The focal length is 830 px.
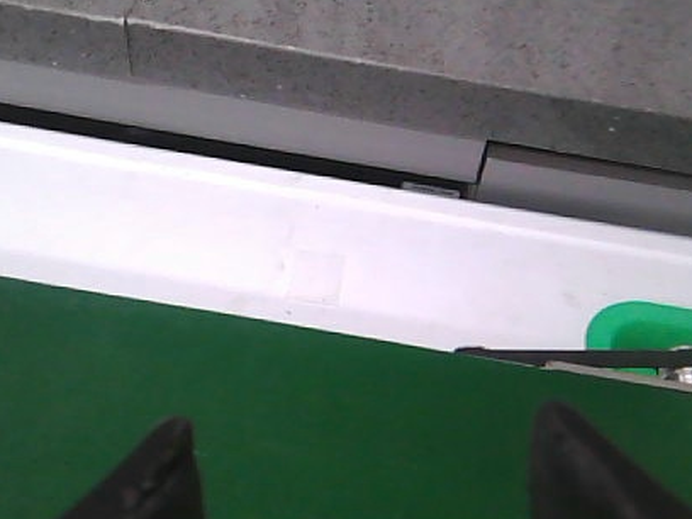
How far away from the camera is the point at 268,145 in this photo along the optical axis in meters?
0.545

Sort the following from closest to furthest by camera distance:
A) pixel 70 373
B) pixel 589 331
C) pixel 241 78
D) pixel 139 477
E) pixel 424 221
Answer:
pixel 139 477 → pixel 70 373 → pixel 589 331 → pixel 241 78 → pixel 424 221

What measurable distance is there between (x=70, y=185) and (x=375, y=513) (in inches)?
11.94

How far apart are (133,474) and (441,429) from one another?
26.3 cm

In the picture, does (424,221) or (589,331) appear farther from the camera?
(424,221)

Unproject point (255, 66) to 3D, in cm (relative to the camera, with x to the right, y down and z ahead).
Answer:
(-5.3, -11.2, 48.7)

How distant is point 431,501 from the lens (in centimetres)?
32.3

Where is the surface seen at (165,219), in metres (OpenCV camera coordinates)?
(-0.109, -0.024, 0.504)

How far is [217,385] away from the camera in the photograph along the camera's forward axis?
35.0cm

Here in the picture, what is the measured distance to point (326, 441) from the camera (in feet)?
1.105

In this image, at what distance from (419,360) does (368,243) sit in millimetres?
153

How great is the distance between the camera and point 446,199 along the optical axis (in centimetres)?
54.4

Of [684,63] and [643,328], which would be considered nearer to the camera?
[643,328]

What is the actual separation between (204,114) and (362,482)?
29.1cm

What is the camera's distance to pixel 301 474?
326 millimetres

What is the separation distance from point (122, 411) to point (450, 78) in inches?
10.19

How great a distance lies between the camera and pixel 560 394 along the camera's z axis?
36.0 centimetres

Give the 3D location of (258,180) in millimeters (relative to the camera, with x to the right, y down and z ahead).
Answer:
(-56, -51, 537)

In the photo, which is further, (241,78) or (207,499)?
(241,78)

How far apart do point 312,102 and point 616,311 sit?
0.692ft

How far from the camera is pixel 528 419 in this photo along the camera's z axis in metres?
0.351

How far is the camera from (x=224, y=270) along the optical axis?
18.94 inches

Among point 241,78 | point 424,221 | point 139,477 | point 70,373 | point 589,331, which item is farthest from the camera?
point 424,221
